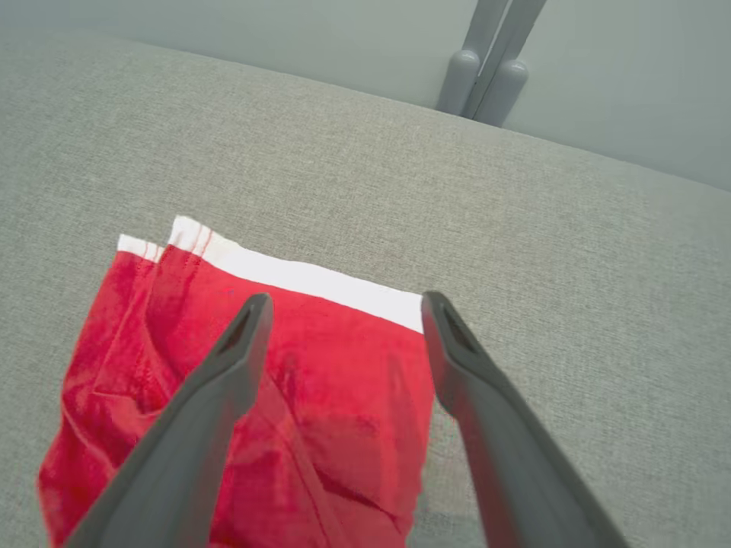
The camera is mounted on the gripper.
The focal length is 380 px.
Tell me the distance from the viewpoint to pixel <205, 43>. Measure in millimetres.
588 millimetres.
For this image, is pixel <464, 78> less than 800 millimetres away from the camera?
Yes.
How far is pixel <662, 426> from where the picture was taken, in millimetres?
219 millimetres.
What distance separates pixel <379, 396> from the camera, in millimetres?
176 millimetres.
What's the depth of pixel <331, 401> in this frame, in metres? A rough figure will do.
0.17 metres.
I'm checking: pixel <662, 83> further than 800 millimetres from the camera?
No.
